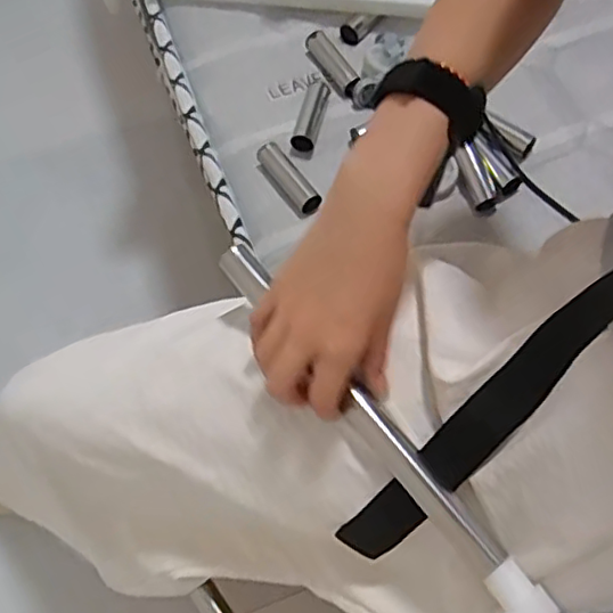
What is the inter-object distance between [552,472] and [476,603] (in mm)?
105

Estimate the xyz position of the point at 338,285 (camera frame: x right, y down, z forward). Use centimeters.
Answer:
(1.8, -1.1, 37.6)

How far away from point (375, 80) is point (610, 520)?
0.47 m

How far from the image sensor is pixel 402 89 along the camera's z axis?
38.7cm

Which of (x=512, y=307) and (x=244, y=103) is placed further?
(x=244, y=103)

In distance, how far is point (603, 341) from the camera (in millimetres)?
359

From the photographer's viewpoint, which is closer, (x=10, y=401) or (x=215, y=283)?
(x=10, y=401)

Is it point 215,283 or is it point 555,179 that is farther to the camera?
point 215,283

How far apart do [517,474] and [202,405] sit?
20.9cm

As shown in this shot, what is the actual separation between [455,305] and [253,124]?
1.089ft

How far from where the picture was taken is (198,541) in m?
0.53

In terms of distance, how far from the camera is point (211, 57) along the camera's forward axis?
2.393 feet

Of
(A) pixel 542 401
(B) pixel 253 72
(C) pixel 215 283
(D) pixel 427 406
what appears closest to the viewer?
(A) pixel 542 401

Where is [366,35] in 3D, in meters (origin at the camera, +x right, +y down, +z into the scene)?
(0.063, -0.283, 0.727)

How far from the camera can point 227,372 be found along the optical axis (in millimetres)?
474

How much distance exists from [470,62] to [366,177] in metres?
0.09

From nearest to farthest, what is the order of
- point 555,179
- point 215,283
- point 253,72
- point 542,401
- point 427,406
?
point 542,401, point 427,406, point 555,179, point 253,72, point 215,283

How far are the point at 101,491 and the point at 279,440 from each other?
0.17 m

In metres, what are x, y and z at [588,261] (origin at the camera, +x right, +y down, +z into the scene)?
(0.160, -0.026, 0.392)

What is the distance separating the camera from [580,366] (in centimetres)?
36.6

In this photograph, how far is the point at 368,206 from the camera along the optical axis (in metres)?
0.37

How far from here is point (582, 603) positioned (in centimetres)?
36.9

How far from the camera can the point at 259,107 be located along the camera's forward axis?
68.8 cm
